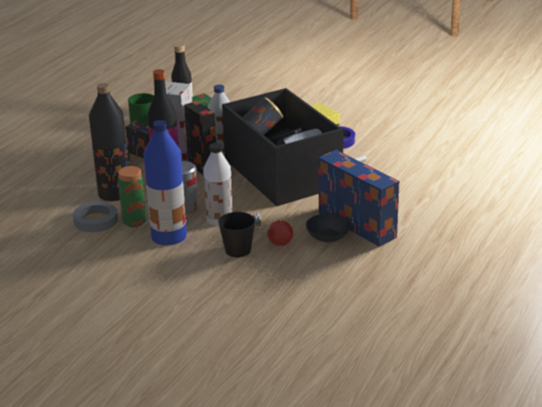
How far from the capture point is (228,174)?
2711 millimetres

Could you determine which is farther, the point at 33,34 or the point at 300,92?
the point at 33,34

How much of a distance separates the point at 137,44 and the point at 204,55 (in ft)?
0.856

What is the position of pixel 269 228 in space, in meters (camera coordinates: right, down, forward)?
(-0.003, 0.060, 2.660)

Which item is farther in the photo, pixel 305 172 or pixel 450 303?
pixel 305 172

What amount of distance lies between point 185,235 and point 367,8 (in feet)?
5.410

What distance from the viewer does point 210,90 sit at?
346.7 centimetres

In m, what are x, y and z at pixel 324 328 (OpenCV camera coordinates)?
(0.117, 0.271, 2.392)

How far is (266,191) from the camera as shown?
287.4 cm

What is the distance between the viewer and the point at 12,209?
9.376 feet

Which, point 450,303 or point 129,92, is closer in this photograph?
point 450,303

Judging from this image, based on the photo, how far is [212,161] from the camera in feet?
8.838

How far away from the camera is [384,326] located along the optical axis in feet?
7.856

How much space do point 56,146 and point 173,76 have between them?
1.290 ft

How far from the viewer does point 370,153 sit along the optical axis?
3082mm

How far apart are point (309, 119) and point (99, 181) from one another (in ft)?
1.918

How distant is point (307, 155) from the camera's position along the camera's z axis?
2.816 metres
